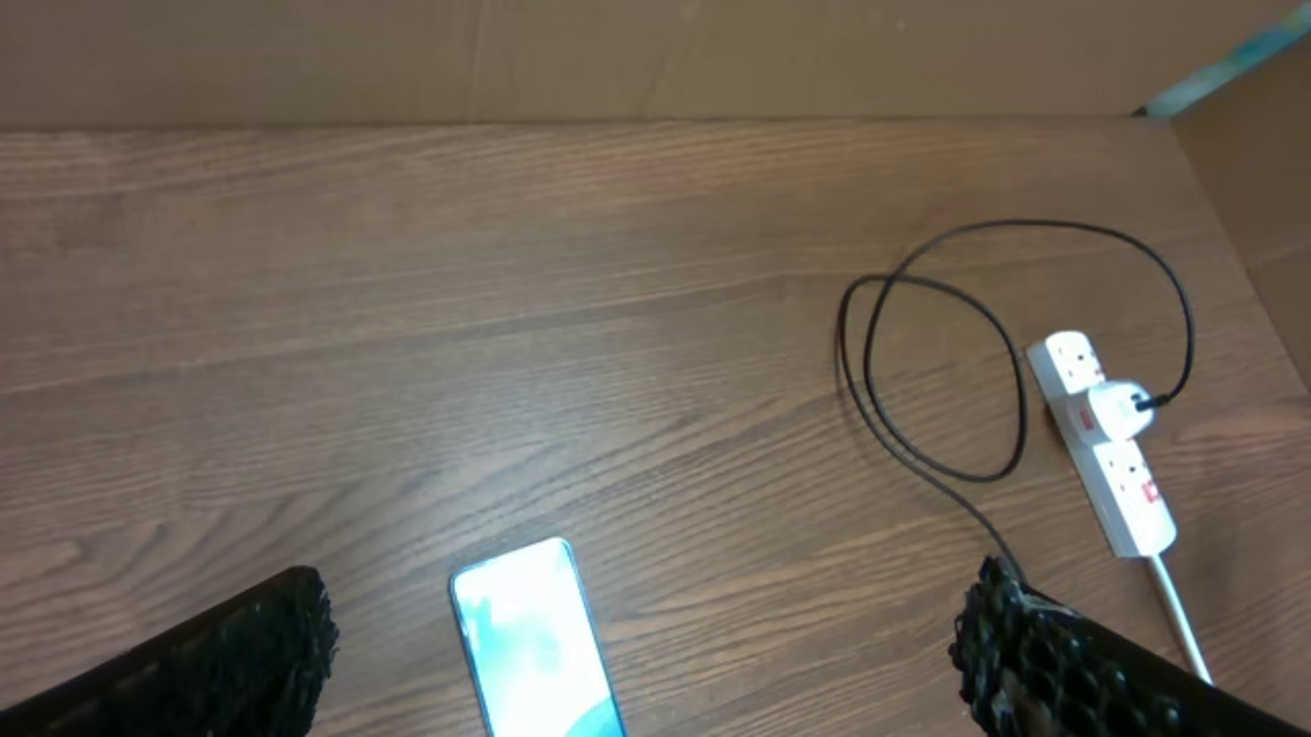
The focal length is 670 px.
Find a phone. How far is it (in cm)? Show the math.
Pixel: (517, 592)
Edges: (472, 671), (594, 635)
Apparent span = sqrt((594 - 472)^2 + (671 - 635)^2) = 127 px
Physical span: about 7.5 cm
Distance from the camera = focal length * physical span / apparent span = 670 * 7.5 / 127 = 39.6 cm
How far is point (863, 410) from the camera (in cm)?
54.9
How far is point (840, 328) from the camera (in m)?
0.569
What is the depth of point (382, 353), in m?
0.436
